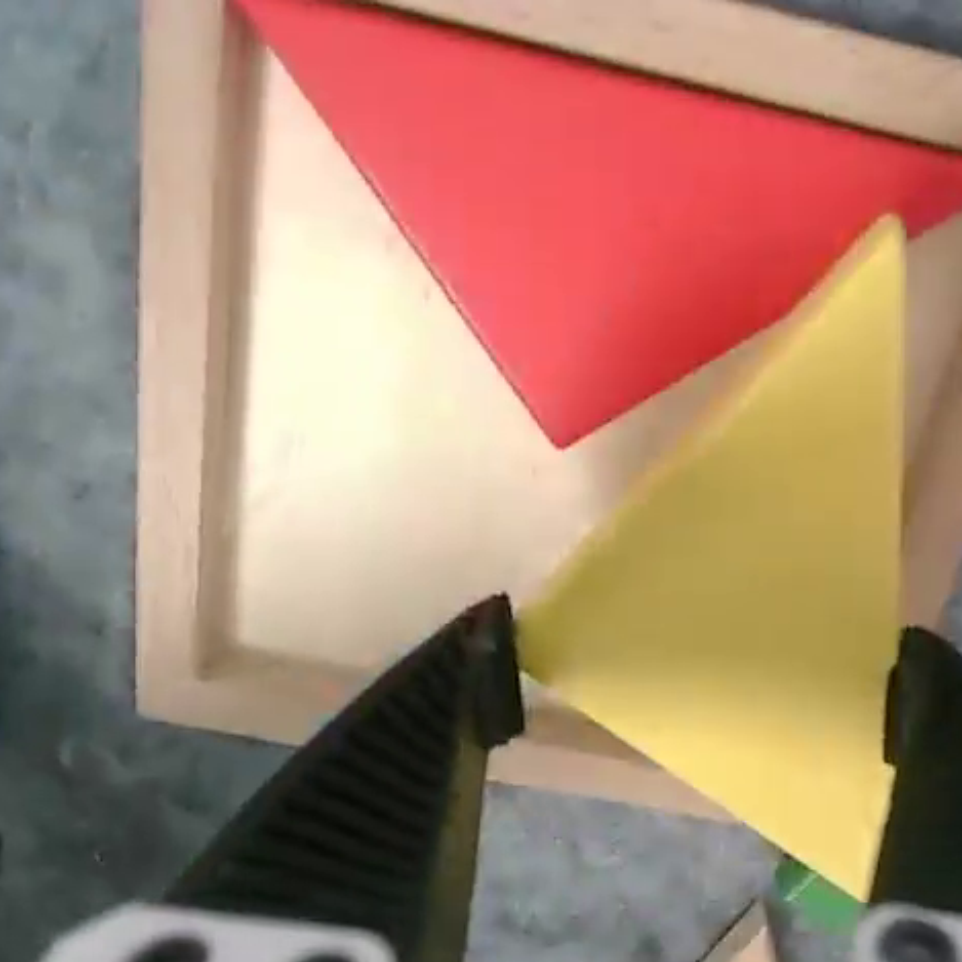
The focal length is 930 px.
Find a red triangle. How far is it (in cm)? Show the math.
Location: (587, 228)
Edges: (535, 416), (622, 72)
Apparent span = √((622 − 535)² + (416 − 72)²) = 355 px
Actual span ≈ 4.7 cm
Depth = focal length × actual span / apparent span = 930 × 4.7 / 355 = 12.3 cm
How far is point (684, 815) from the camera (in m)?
0.18
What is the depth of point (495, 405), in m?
0.14
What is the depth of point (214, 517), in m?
0.15
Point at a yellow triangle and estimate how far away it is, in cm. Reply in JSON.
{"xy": [762, 595], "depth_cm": 12.2}
